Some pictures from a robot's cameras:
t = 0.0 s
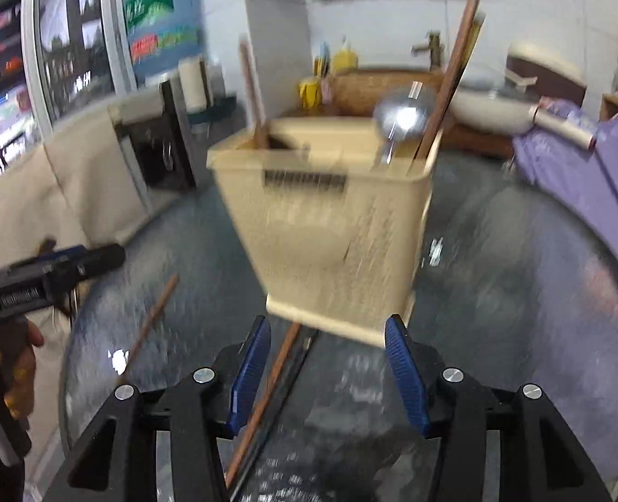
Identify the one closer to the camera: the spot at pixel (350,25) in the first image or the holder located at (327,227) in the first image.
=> The holder located at (327,227) in the first image
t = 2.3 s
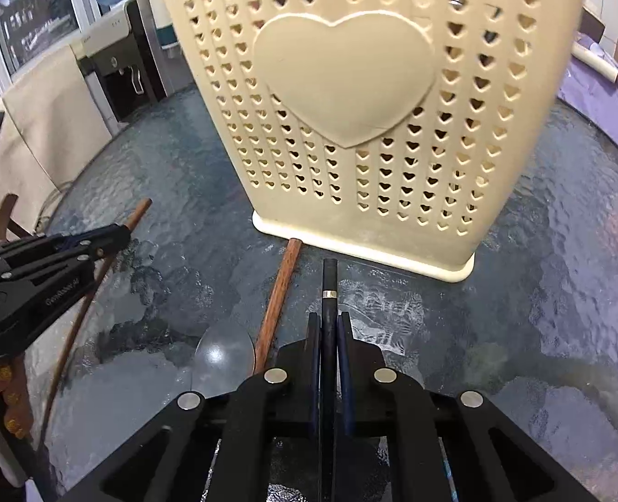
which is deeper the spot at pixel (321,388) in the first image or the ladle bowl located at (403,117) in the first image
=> The spot at pixel (321,388) in the first image
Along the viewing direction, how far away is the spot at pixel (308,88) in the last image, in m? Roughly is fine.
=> 0.07 m
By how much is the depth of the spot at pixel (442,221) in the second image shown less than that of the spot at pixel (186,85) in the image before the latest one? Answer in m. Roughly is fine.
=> 0.60 m
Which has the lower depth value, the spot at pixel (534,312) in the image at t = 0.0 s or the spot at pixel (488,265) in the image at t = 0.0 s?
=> The spot at pixel (534,312) in the image at t = 0.0 s
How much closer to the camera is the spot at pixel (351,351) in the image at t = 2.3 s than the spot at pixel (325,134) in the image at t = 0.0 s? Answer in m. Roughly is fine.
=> 0.11 m
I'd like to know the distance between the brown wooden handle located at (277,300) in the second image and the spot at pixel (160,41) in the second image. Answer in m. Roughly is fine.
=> 0.82 m
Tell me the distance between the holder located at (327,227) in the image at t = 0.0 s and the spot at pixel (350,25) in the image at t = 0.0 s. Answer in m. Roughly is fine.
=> 1.17 m
